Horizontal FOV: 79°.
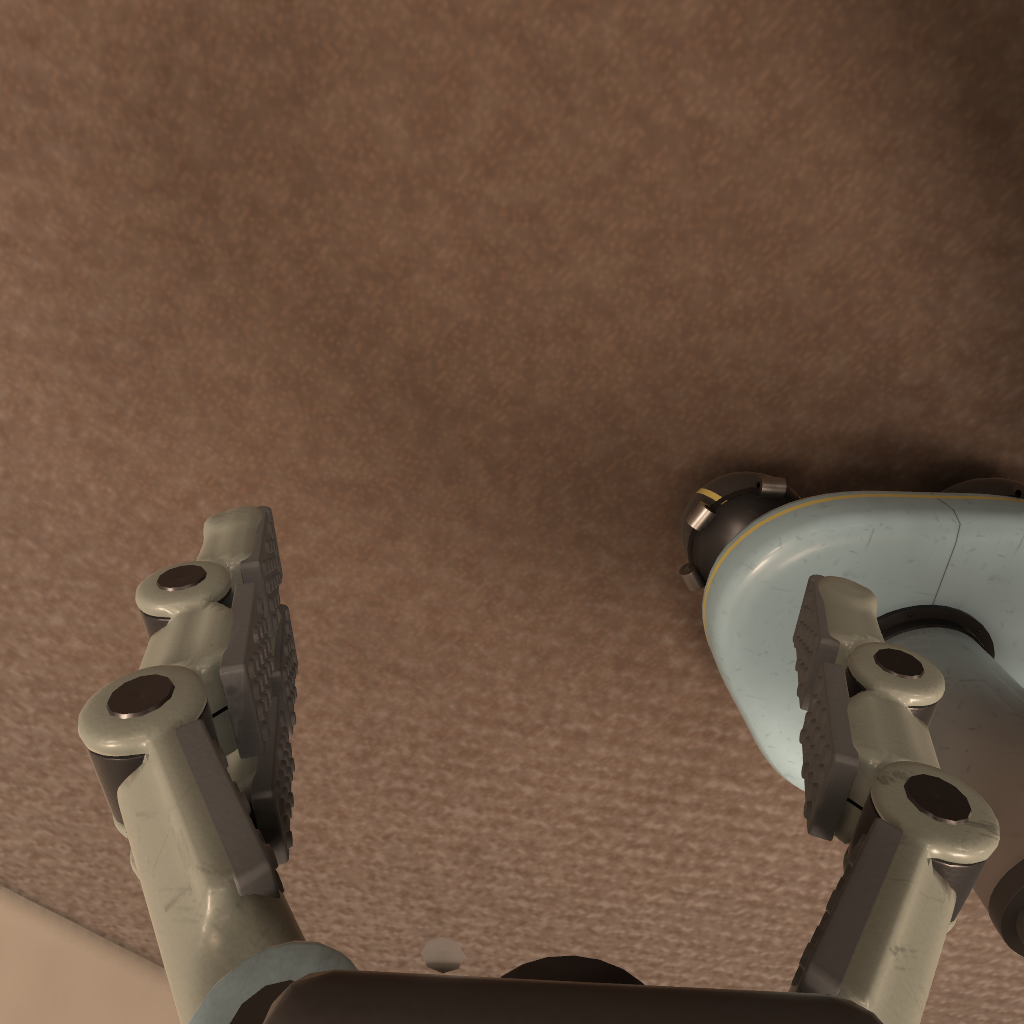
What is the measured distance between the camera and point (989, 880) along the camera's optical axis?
21.35 inches

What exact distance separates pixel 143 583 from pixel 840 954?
112 millimetres

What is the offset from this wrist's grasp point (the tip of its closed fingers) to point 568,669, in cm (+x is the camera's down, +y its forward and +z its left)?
(27.0, 99.6, -9.8)

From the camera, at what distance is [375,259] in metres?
0.84

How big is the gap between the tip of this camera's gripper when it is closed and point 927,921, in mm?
87

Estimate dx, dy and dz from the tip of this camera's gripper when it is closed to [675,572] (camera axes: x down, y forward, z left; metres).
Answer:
(0.082, 0.897, -0.269)

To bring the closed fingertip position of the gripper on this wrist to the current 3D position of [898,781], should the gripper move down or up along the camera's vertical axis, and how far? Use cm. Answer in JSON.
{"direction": "down", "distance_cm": 1.8}

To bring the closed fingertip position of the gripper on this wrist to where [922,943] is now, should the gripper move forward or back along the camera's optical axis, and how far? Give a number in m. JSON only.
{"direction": "back", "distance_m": 0.072}

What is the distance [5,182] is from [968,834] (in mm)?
1137

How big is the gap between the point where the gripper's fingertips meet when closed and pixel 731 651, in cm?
72.1

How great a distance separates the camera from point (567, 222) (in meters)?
0.81

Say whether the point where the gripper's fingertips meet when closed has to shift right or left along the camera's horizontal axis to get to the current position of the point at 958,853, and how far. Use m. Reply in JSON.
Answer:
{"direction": "right", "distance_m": 0.050}

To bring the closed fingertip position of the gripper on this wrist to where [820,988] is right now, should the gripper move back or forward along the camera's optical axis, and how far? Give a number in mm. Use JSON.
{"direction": "back", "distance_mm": 78}

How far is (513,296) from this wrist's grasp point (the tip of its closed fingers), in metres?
0.78

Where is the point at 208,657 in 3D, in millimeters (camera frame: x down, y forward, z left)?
(21, 90, 44)

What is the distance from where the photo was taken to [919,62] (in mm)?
726

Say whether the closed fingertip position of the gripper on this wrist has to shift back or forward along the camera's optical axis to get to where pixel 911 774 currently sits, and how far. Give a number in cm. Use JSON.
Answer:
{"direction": "back", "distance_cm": 5.6}

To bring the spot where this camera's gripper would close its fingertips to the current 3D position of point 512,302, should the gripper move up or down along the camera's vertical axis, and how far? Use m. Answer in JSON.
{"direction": "up", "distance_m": 0.311}

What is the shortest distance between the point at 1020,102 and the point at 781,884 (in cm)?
147.6

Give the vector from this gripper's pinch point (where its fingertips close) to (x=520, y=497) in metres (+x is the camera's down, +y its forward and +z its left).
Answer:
(-0.043, 0.846, -0.007)
